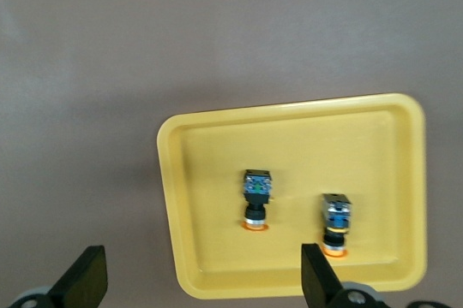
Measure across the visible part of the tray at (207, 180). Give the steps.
Physical size ≈ 33.4 cm
Edges: (167, 213), (425, 189)
Size in the image = √((425 − 167)² + (213 − 189)²) = 259 px
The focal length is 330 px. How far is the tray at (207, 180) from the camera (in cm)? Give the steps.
Depth = focal length × physical size / size in the image = 330 × 33.4 / 259 = 42.6 cm
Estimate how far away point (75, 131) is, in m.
0.472
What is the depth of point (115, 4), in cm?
43.7
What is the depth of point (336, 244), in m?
0.428
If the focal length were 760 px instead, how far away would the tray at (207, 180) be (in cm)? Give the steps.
Depth = focal length × physical size / size in the image = 760 × 33.4 / 259 = 98.0 cm
